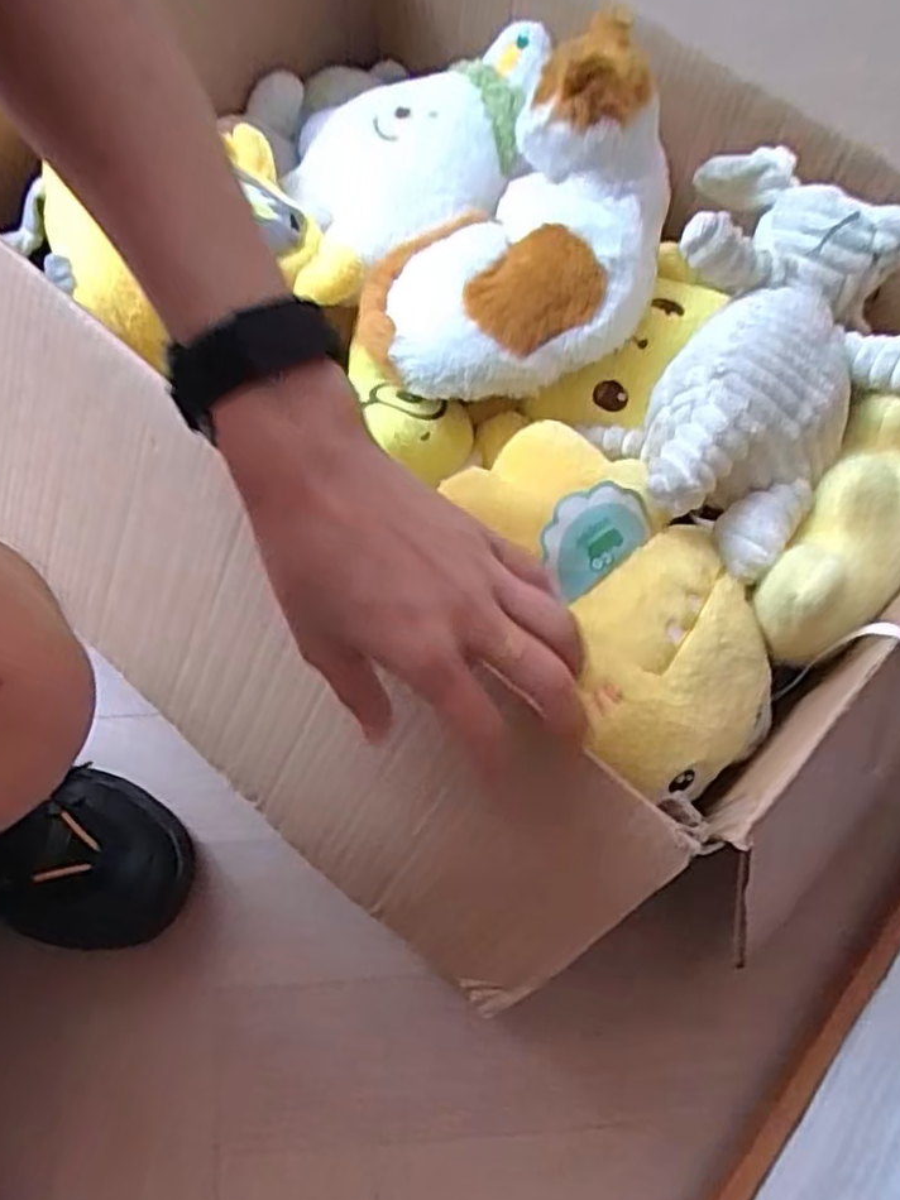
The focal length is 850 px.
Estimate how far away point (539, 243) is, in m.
0.431
